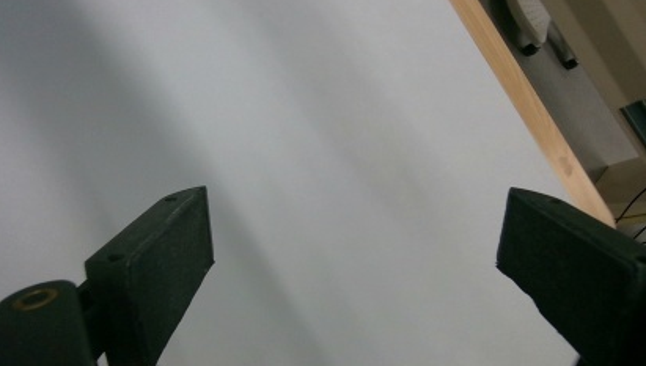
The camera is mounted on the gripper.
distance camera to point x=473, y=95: 0.321 metres
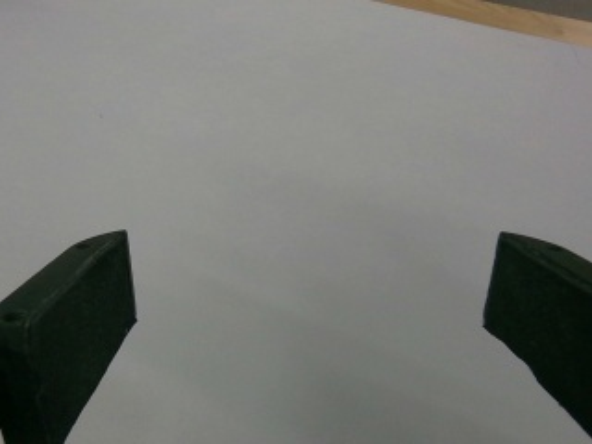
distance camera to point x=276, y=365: 0.145 metres
